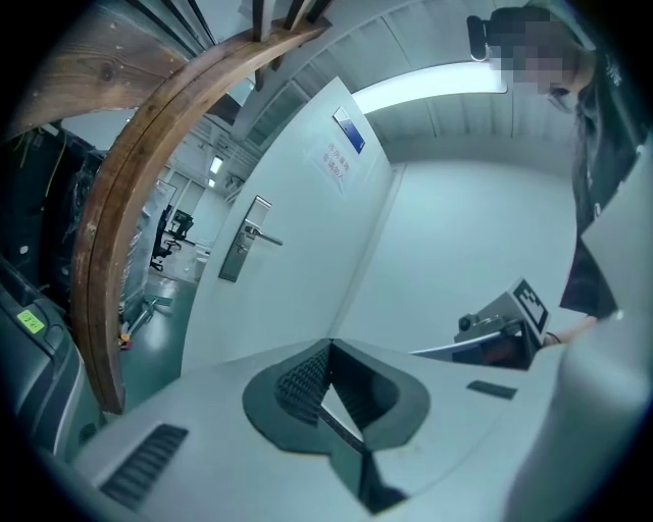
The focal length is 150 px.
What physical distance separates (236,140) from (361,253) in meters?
2.643

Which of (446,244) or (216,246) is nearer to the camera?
(216,246)

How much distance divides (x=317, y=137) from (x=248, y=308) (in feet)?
2.818

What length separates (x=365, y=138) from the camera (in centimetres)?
83.2

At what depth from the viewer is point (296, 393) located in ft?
0.229

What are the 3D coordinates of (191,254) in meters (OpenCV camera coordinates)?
(-3.456, -0.200, 3.161)

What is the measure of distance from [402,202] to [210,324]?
1383mm

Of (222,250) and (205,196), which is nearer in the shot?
(222,250)

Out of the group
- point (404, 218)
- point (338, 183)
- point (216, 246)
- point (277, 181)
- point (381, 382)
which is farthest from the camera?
point (404, 218)

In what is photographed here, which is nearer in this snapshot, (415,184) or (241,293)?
(241,293)

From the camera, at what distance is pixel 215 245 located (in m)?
0.474

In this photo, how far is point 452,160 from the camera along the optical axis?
903mm

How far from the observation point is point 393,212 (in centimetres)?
109.0

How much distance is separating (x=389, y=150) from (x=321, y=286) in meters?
1.482

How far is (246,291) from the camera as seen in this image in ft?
1.952

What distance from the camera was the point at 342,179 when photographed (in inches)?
31.45

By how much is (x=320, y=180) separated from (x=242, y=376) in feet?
2.607

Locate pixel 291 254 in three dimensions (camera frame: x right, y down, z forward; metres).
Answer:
(-0.169, -0.037, 0.705)

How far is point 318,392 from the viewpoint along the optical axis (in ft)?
0.288

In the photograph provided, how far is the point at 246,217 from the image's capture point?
1.706 feet

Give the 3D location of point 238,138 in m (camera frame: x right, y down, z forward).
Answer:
(-1.398, -1.950, 1.823)

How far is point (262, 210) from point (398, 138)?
163.5cm

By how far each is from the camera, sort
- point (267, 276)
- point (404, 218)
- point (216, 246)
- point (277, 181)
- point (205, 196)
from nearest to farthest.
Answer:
point (216, 246), point (277, 181), point (267, 276), point (404, 218), point (205, 196)
